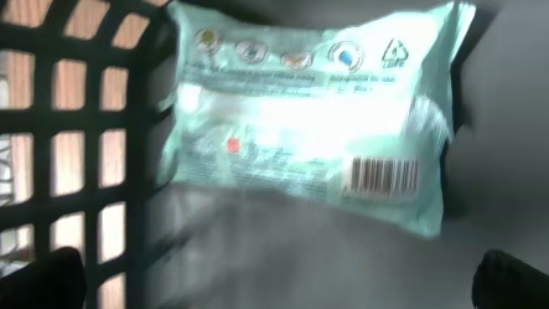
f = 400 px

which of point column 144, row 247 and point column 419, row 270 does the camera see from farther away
Point column 144, row 247
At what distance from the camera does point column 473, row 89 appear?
15.1 cm
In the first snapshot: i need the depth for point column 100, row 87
17.7 cm
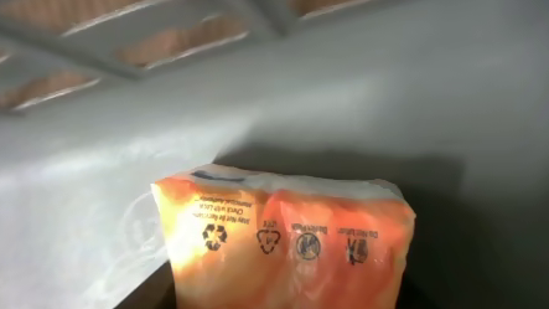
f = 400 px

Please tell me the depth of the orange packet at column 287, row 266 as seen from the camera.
6.7 cm
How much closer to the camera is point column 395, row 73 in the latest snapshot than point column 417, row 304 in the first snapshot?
7.6 cm
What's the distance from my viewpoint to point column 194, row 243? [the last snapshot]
6.9 cm
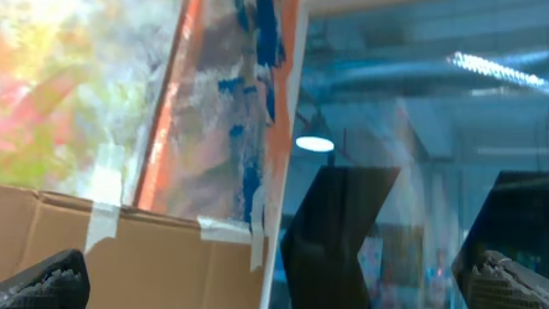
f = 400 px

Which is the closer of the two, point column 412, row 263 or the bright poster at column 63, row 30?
The bright poster at column 63, row 30
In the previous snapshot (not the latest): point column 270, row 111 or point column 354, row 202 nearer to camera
Point column 354, row 202
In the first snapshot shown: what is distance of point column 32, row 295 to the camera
7.8 cm
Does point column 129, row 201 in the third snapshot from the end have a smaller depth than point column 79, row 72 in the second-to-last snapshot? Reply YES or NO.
NO
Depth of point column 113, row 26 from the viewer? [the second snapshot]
6.5 cm
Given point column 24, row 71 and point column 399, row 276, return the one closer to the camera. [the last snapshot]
Point column 24, row 71
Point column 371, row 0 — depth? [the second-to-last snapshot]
8.0 cm
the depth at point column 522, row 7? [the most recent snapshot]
93.8 cm
